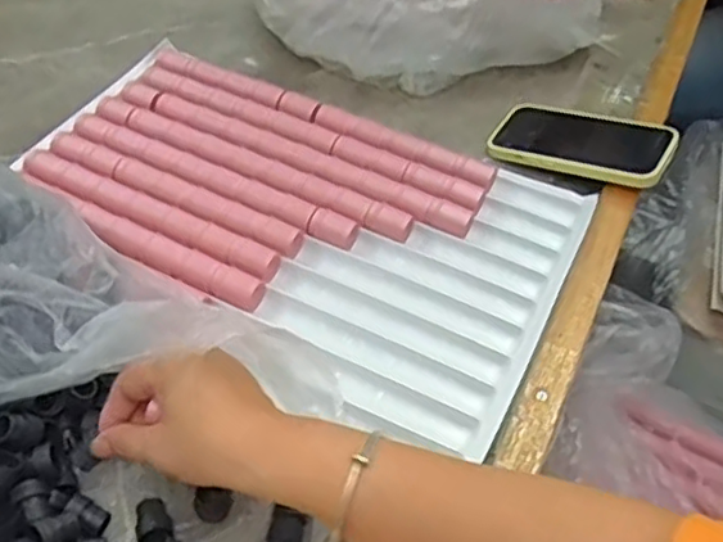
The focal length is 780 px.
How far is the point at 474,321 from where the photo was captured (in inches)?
22.54

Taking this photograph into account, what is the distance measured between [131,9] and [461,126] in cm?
38.6

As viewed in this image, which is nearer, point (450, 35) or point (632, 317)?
point (450, 35)

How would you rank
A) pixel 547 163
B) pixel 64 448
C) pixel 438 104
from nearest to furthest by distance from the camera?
pixel 64 448 → pixel 547 163 → pixel 438 104

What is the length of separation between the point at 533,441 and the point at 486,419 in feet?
0.114

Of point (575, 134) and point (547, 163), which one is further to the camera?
point (575, 134)

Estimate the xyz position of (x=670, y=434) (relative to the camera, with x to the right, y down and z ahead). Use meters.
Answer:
(0.312, 0.165, 0.796)

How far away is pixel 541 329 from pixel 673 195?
1.740ft

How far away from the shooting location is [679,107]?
1.133m

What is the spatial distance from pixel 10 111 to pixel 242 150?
0.246 metres

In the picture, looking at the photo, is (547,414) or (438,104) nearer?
(547,414)

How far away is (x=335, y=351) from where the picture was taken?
1.787 feet

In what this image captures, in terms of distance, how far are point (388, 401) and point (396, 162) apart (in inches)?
9.15

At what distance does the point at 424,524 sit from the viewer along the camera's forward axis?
14.66 inches

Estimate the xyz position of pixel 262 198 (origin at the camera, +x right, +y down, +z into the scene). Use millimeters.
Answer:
(-80, -59, 627)

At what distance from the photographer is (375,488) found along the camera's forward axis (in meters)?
0.379

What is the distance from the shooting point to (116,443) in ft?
1.419

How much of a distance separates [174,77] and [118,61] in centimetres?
9.9

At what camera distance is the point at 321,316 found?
565mm

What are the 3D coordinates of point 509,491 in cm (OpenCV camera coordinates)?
(7.1, 10.6, 37.8)

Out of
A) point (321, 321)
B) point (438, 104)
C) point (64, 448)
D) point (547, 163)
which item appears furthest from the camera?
point (438, 104)

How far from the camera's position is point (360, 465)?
38.2 cm

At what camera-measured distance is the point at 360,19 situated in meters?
0.740
